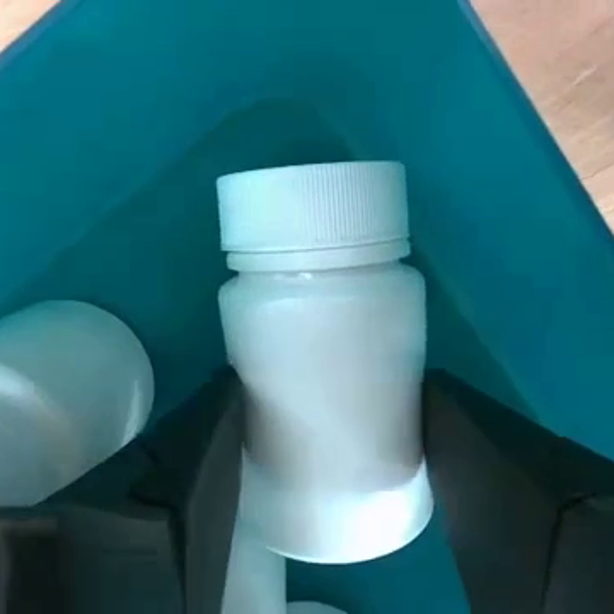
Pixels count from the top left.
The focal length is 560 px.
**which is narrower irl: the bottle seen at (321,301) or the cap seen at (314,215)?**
The cap.

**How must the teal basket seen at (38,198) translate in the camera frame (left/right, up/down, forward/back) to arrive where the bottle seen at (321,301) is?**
Right: 6.2 cm / down: 2.3 cm / back: 3.3 cm.

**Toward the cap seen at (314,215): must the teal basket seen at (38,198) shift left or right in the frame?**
Right.

